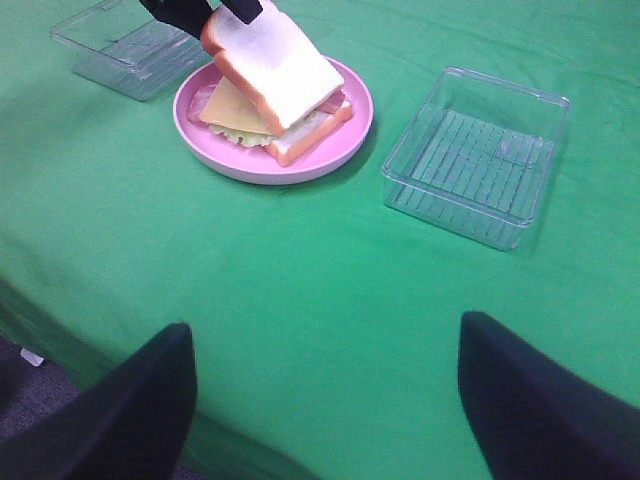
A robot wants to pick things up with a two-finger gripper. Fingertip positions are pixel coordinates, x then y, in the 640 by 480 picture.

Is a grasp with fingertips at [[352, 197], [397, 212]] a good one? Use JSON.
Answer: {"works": false, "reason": "finger_hits_object"}

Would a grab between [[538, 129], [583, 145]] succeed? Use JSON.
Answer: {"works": false, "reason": "slips"}

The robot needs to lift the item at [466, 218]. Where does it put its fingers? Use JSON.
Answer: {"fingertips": [[400, 130], [425, 139]]}

